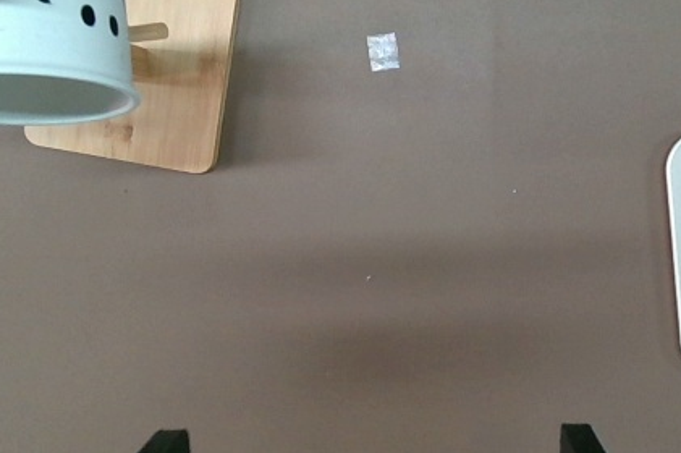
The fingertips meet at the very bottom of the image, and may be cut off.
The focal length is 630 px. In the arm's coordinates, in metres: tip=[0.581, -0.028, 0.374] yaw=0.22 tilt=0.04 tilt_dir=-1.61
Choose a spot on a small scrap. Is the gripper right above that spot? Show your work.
Small scrap: at (382, 52)
Where the gripper would land: (412, 219)
Error right in the image ≈ -0.023 m
Error up in the image ≈ 0.141 m
Image right, in the arm's axes = (cos(yaw), sin(yaw)) = (cos(0.22), sin(0.22)) = (0.976, 0.218)
Image up, in the arm's axes = (-sin(yaw), cos(yaw)) = (-0.218, 0.976)
Move = error right · image right + error up · image up = -0.023 · (0.976, 0.218) + 0.141 · (-0.218, 0.976) = (-0.053, 0.133) m
New position = tip + move = (0.581, -0.028) + (-0.053, 0.133) = (0.528, 0.105) m
Length of the move = √((-0.053)² + 0.133²) = 0.143 m
Lined up (within 0.02 m)? 0.143 ≥ 0.02, so no
